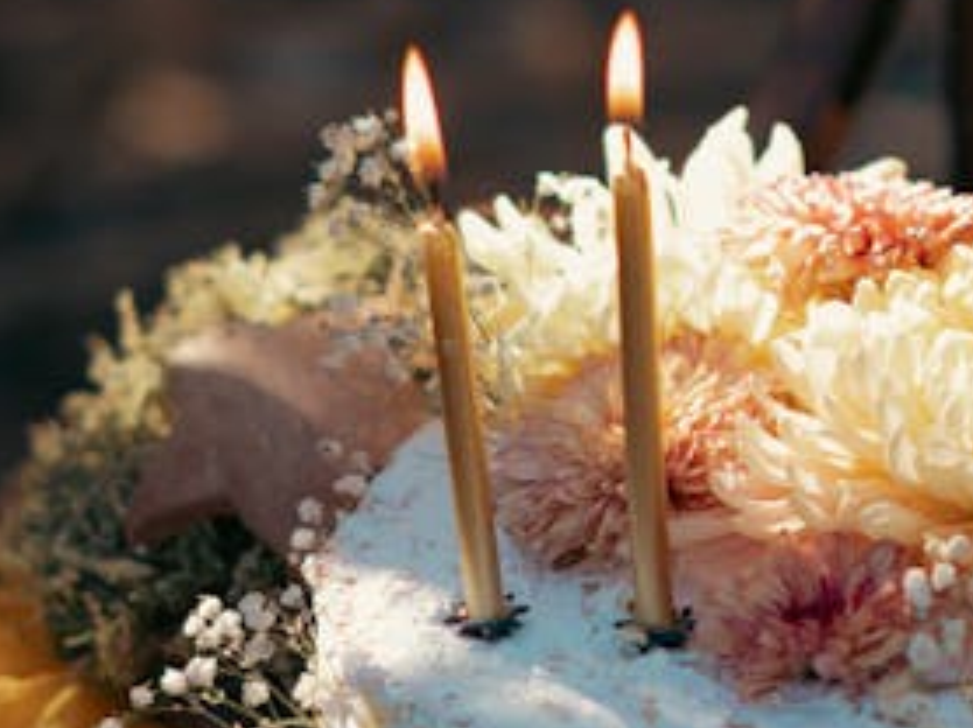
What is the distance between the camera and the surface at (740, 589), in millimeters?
Its depth is about 792 mm.
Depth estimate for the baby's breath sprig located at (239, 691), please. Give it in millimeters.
About 899 mm from the camera.
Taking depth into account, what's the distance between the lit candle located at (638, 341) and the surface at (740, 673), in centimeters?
Approximately 5.8 cm.
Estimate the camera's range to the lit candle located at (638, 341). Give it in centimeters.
It's roughly 76.4 cm from the lens.
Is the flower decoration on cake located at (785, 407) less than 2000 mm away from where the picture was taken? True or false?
True
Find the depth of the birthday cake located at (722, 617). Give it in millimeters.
The camera is 785 mm from the birthday cake located at (722, 617).
